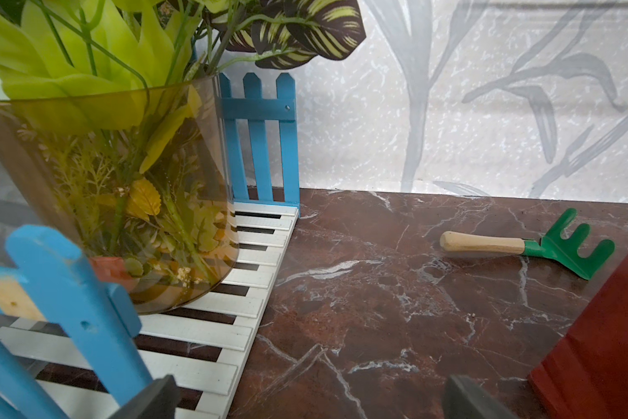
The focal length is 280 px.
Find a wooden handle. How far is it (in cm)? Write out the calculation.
Pixel: (457, 241)
Endpoints: (439, 240), (524, 249)
Size in the image = sqrt((524 - 439)^2 + (249 - 240)^2) = 85 px
Actual size ≈ 9.4 cm
Distance = focal length * actual size / size in the image = 280 * 9.4 / 85 = 31.0 cm
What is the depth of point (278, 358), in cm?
23.2
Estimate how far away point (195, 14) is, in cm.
18.8
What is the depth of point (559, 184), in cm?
44.8
